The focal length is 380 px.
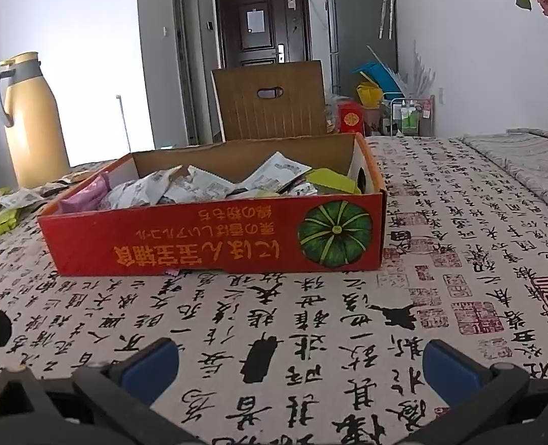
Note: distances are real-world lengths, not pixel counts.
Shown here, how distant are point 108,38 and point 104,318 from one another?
2929mm

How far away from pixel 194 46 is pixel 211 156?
152.74 inches

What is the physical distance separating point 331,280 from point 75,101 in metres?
3.137

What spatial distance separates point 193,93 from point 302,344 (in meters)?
4.017

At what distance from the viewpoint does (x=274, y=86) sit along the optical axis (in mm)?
1267

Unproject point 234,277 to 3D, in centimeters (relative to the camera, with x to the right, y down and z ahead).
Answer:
(-3.4, 4.6, 31.4)

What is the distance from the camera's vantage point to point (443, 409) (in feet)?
0.548

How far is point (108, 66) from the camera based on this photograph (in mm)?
2584

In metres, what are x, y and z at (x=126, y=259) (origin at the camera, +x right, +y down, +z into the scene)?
(-0.134, 0.031, 0.322)

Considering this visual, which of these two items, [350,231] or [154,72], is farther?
[154,72]

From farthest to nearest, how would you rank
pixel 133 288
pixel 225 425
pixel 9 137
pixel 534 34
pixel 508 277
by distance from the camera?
1. pixel 534 34
2. pixel 9 137
3. pixel 133 288
4. pixel 508 277
5. pixel 225 425

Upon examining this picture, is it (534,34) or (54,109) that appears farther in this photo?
(534,34)

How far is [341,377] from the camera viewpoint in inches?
7.95

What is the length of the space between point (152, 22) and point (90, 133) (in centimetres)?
103.9

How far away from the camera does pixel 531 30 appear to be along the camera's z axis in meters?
0.808

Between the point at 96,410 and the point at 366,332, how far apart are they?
7.81 inches

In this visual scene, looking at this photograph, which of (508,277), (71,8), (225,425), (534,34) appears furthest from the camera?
(71,8)

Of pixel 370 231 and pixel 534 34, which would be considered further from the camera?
pixel 534 34

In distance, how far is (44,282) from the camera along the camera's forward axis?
0.340 metres

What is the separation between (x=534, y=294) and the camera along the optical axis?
241 mm

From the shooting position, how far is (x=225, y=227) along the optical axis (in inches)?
11.66

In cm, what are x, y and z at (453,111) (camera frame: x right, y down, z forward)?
(85.0, -55.0, 161.3)

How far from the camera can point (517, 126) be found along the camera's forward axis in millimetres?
997
